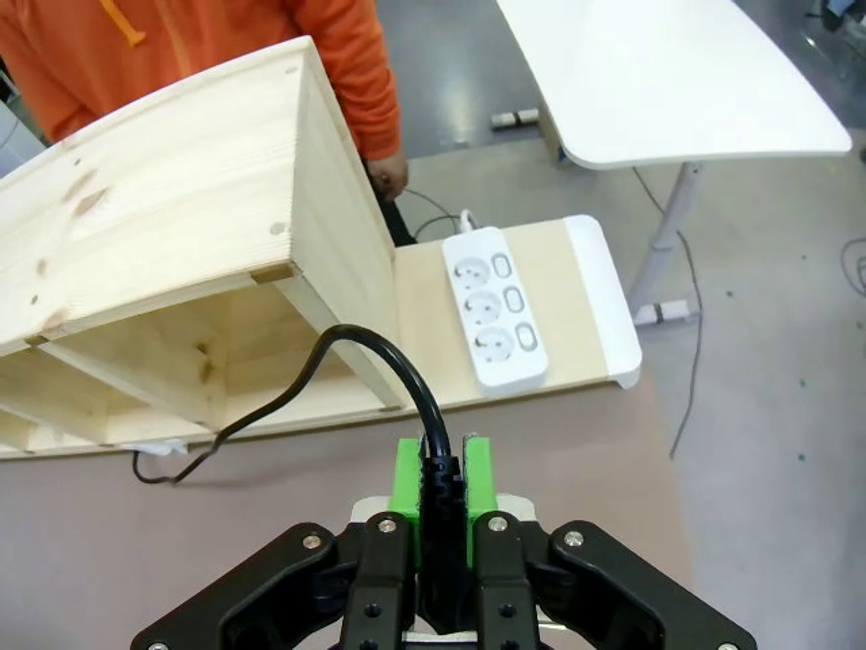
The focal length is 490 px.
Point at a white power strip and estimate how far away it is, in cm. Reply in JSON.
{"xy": [504, 339], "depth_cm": 46.1}
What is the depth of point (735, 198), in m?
1.589
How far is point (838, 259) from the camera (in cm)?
142.4
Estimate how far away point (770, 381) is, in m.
1.311
